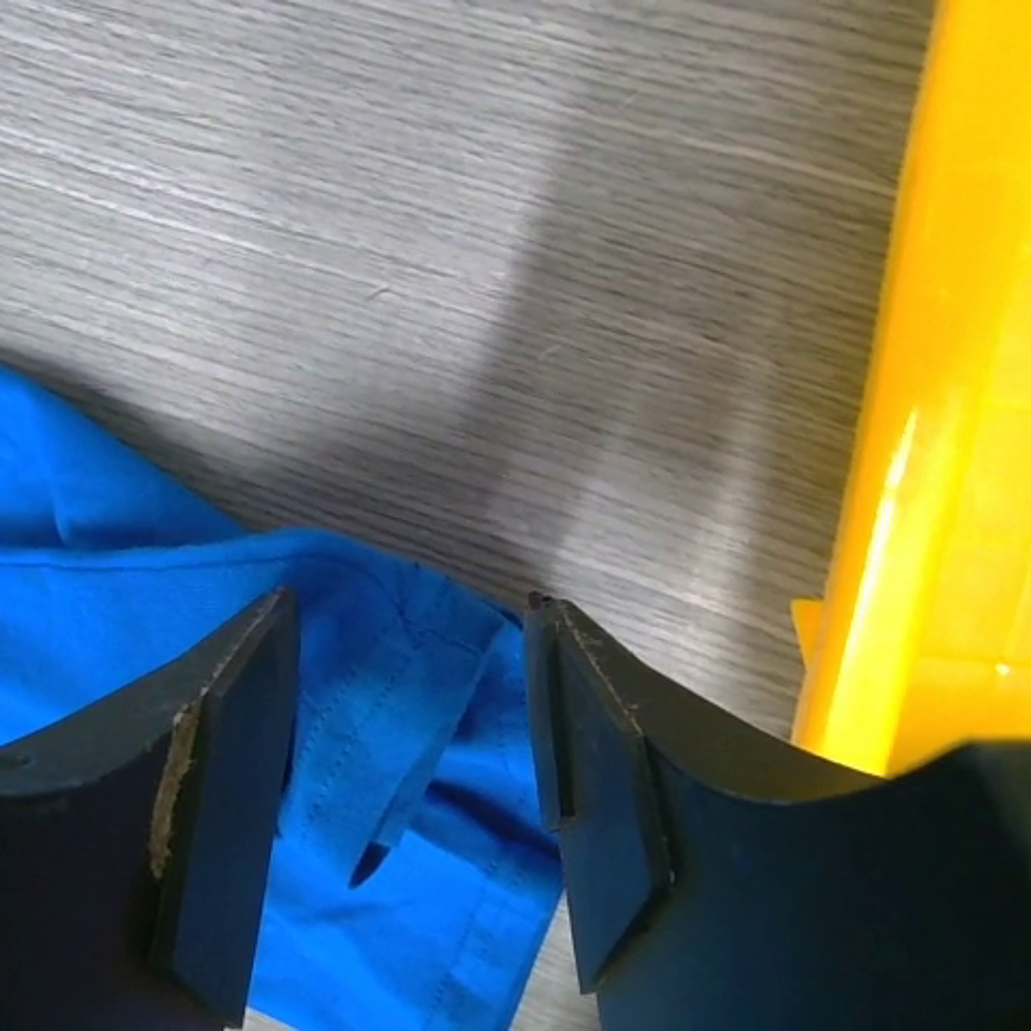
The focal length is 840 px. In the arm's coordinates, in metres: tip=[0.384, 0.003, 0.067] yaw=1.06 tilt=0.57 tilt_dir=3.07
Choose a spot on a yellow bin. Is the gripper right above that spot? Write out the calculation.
Yellow bin: pixel (963, 623)
Going straight down, the gripper lands at: (412, 616)
Offset right in the picture ≈ 0.104 m
Offset up in the picture ≈ -0.012 m
Picture right, in the arm's axes = (cos(yaw), sin(yaw)) = (cos(1.06), sin(1.06)) = (0.489, 0.872)
Picture up, in the arm's axes = (-sin(yaw), cos(yaw)) = (-0.872, 0.489)
Move = offset right × picture right + offset up × picture up = 0.104 × (0.489, 0.872) + (-0.012) × (-0.872, 0.489) = (0.061, 0.085) m
Target = tip + move = (0.384, 0.003) + (0.061, 0.085) = (0.445, 0.088) m
Length of the move = √(0.061² + 0.085²) = 0.105 m
Lined up (within 0.02 m)? 0.105 ≥ 0.02, so no
